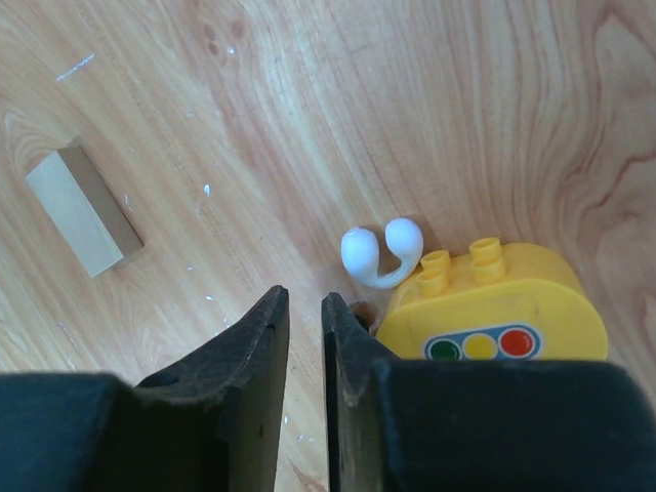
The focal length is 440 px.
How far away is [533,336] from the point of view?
0.12 meters

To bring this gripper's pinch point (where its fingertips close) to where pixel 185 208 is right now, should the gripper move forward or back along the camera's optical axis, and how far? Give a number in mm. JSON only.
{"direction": "forward", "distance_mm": 27}

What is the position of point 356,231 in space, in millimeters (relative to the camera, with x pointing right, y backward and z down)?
(10, -150, -5)

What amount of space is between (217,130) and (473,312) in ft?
0.35

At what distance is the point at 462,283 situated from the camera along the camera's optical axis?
0.411 feet

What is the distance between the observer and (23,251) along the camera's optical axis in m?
0.21

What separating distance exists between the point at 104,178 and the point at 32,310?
0.310 ft

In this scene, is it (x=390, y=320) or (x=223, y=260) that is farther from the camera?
(x=223, y=260)

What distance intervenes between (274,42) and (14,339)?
0.702 feet

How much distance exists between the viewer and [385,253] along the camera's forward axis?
0.15m

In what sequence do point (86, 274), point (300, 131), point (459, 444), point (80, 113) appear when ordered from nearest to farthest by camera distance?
point (459, 444), point (300, 131), point (80, 113), point (86, 274)

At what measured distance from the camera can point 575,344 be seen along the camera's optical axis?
11.6 cm

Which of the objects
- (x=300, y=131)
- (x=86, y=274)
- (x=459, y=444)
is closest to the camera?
(x=459, y=444)

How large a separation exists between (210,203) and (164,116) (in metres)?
0.04

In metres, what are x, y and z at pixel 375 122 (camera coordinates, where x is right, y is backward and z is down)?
(0.016, -0.144, -0.040)

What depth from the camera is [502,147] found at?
135 mm

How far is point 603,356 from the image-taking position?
0.12 m

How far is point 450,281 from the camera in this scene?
0.427 ft

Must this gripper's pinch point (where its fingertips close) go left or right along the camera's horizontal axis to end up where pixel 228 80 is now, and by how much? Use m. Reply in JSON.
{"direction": "left", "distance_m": 0.027}

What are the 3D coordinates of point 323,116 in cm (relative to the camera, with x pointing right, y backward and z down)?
(-0.2, -14.8, -4.4)

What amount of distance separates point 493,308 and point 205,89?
0.396ft

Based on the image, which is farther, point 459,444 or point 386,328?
point 386,328

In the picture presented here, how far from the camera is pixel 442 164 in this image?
14.2 centimetres

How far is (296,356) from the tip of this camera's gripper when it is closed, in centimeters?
4.5

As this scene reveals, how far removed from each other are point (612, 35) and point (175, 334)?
19.4cm

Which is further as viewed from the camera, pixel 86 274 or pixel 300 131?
pixel 86 274

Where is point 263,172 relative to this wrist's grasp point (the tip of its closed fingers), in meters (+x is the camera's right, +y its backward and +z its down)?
(-0.015, -0.012, -0.044)
